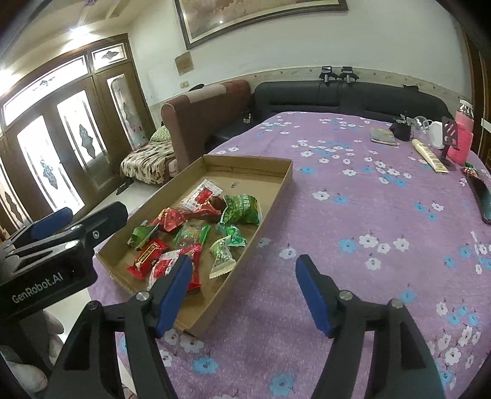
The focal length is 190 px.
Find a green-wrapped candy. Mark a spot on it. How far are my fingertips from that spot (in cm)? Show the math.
Where the fingertips would meet: pixel (246, 259), depth ≈ 12.9 cm
Green-wrapped candy: pixel (242, 208), depth ≈ 24.4 cm
Forward = object depth - fingertip depth = 24.4 - 12.9 = 11.5 cm
Right of the fingertips ≈ -0.3 cm
Down from the fingertips ≈ -3.6 cm
Distance = √(forward² + right² + down²) = √(11.5² + (-0.3)² + (-3.6)²) = 12.1 cm
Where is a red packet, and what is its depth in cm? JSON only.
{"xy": [150, 254], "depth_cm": 22.4}
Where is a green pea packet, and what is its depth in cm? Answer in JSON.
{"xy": [230, 230], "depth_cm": 23.1}
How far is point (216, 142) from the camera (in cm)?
141.6
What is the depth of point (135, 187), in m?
2.331
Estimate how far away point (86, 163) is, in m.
2.041
